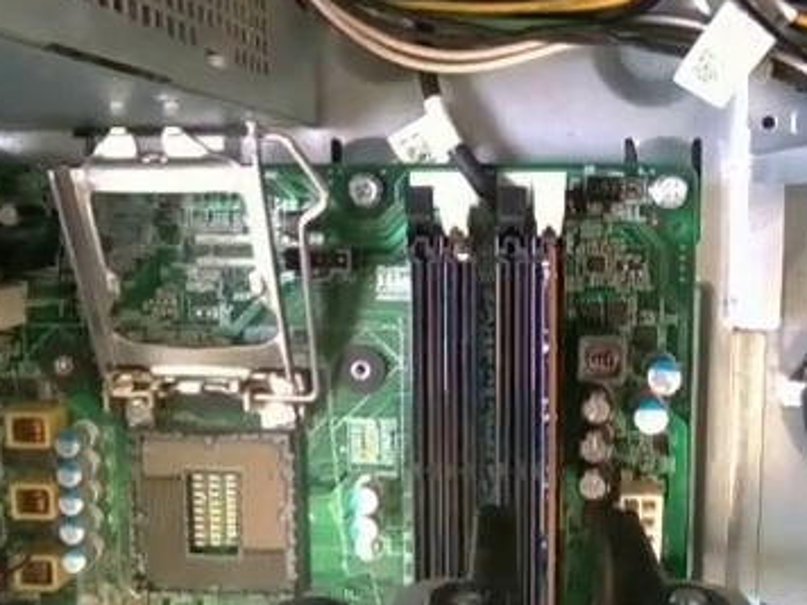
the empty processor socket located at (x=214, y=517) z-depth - 22.3 centimetres
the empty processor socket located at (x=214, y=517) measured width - 3.8 centimetres
